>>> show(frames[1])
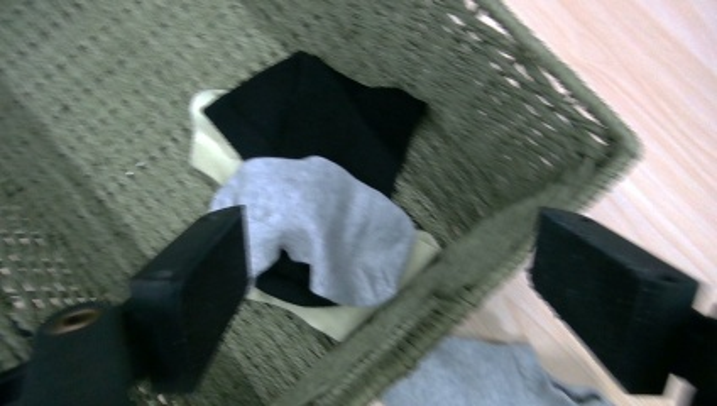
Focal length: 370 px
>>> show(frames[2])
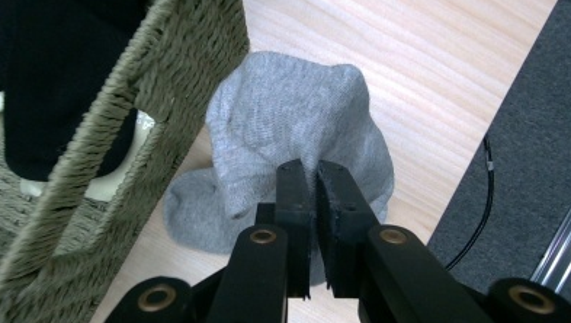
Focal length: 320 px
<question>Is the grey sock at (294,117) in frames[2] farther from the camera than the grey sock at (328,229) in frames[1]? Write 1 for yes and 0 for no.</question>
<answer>0</answer>
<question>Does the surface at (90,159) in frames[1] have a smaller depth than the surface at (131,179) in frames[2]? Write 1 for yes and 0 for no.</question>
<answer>0</answer>
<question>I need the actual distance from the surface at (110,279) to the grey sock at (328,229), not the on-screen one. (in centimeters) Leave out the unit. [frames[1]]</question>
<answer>16.9</answer>
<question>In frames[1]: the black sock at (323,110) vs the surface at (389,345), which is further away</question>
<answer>black sock at (323,110)</answer>
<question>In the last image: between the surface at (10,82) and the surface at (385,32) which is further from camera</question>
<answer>surface at (385,32)</answer>
